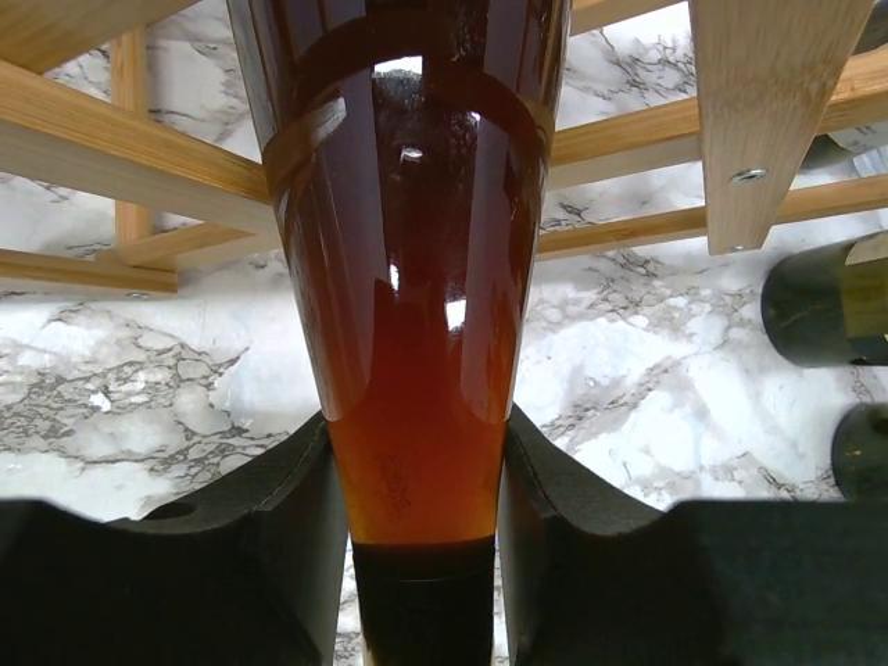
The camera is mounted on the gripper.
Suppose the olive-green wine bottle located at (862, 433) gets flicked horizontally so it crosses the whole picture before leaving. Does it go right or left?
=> left
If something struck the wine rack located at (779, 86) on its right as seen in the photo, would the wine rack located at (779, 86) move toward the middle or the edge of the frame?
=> the middle
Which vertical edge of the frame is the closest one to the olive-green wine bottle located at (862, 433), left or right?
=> right
